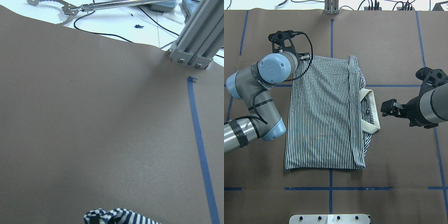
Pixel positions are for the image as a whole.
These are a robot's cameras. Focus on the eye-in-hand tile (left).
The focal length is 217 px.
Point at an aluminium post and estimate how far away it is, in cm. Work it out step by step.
Location: (202, 38)
Edge pixels: (188, 19), (223, 45)
Size in the image = √((223 − 188)² + (45 − 19)²) = 44 px
Physical size ≈ 6.9 cm
Depth = focal length × physical size / size in the image = 217 × 6.9 / 44 = 34.0 cm
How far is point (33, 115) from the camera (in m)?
0.267
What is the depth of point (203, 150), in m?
0.281
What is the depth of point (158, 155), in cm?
26.4
